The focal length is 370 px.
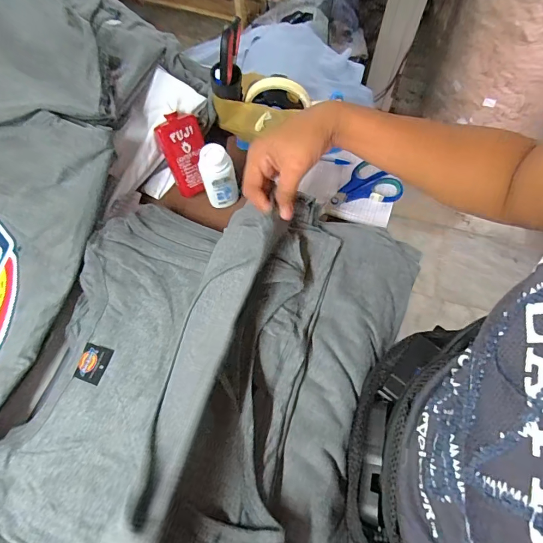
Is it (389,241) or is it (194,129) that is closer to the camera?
(389,241)

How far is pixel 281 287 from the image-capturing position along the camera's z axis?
401 mm

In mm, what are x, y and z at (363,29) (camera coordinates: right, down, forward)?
(397, -1044, 1617)

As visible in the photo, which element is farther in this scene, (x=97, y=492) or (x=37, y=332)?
(x=37, y=332)

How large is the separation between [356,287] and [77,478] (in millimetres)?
355

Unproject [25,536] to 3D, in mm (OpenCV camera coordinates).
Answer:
(-227, 245, 346)

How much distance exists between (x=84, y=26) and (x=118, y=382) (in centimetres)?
45.1

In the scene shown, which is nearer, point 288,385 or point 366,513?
point 366,513

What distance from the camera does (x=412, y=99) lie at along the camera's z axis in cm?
163.5

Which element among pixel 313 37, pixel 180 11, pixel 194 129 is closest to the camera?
pixel 194 129

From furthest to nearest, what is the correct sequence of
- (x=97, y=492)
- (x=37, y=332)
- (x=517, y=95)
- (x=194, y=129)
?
(x=517, y=95) → (x=194, y=129) → (x=37, y=332) → (x=97, y=492)

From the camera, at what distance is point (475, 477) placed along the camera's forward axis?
210 millimetres

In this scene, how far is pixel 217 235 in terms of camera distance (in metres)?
0.506

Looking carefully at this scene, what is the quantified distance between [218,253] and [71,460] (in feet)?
0.853

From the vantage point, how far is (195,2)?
65.69 inches

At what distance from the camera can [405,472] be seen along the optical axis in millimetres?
308

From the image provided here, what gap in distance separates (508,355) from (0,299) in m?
0.508

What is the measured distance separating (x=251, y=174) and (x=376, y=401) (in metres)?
0.264

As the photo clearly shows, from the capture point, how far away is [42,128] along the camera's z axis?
42.7 centimetres

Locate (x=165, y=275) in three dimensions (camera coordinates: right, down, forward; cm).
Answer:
(-13.0, 0.4, 45.7)

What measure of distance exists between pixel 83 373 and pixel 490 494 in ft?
1.281

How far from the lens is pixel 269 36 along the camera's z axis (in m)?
0.766

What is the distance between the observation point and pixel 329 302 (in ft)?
1.404
